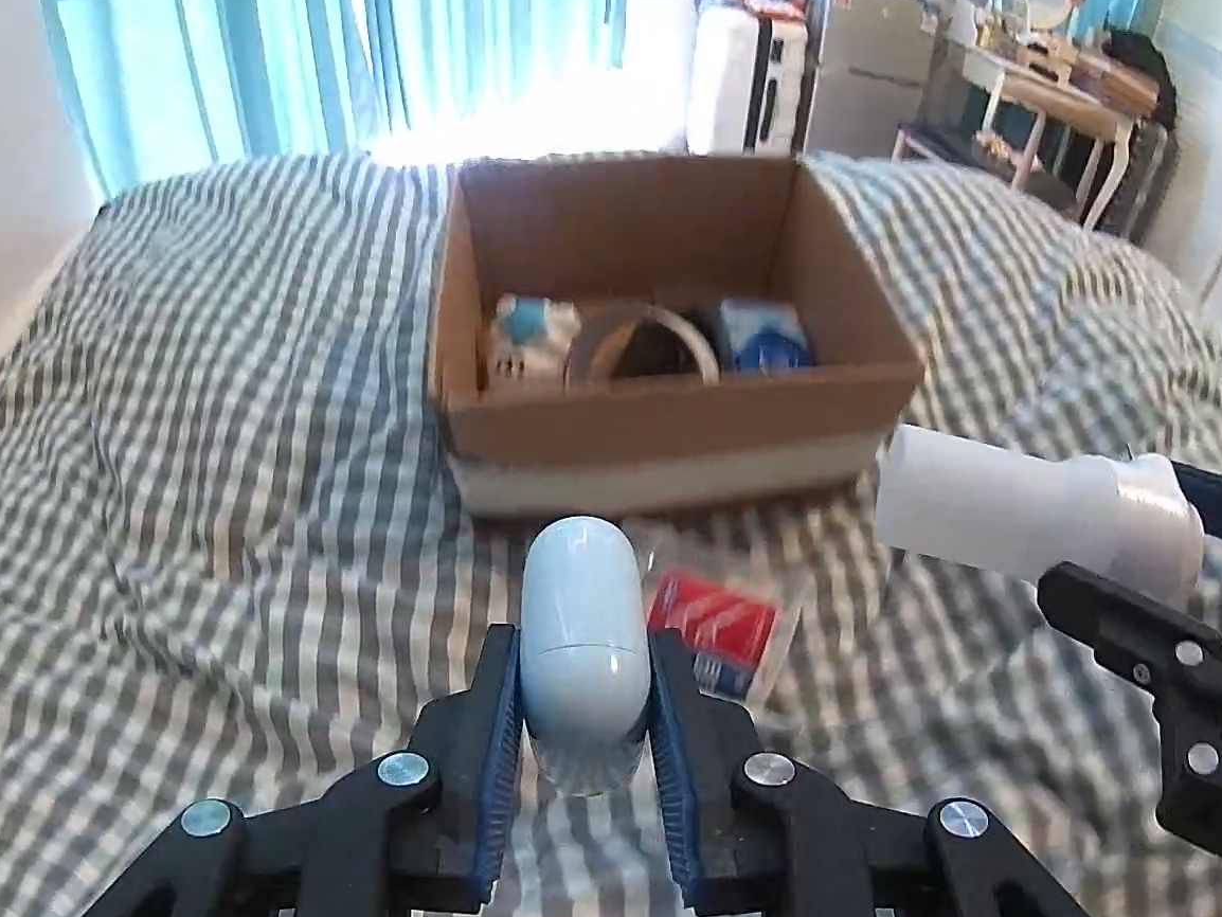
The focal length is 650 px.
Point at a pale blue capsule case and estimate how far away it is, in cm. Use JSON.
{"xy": [586, 627], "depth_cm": 10.0}
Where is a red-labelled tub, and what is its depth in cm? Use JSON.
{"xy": [713, 622], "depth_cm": 25.5}
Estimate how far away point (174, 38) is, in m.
0.786
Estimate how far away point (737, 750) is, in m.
0.082
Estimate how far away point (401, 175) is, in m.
0.564
